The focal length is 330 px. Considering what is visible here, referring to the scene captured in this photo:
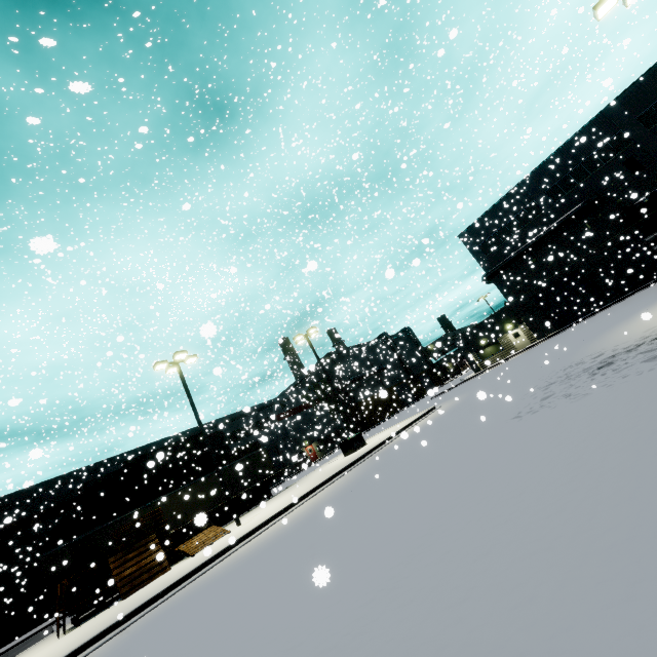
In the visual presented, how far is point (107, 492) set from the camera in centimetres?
2675

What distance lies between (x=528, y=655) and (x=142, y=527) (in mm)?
18566

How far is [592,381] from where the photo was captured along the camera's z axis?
7.89m

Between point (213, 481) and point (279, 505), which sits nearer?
point (279, 505)

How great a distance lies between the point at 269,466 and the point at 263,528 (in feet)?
52.1

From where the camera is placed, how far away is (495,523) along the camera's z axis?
155 inches

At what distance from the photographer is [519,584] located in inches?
108

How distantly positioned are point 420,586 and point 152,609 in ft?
34.9

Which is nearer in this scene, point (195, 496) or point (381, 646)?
point (381, 646)

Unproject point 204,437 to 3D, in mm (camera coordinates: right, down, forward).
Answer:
(-6884, 6084, 18281)

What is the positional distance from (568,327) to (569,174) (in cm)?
1503

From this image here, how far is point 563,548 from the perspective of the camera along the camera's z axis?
2898mm

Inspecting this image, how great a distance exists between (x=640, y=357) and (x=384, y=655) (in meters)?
8.57

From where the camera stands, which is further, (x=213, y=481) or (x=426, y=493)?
(x=213, y=481)

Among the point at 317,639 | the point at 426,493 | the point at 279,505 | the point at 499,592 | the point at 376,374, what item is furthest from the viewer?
the point at 376,374

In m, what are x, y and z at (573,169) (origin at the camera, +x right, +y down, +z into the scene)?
(23.68, -15.34, 31.77)

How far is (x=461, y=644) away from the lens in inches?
98.0

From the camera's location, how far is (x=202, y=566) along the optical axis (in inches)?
452

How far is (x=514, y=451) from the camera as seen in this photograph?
605cm

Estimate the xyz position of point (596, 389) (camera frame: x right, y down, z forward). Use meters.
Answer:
(5.76, 1.31, 7.04)

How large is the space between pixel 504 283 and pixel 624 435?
36862mm

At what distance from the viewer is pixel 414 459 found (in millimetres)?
10500

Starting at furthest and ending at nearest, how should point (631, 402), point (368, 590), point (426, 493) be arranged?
point (426, 493), point (631, 402), point (368, 590)
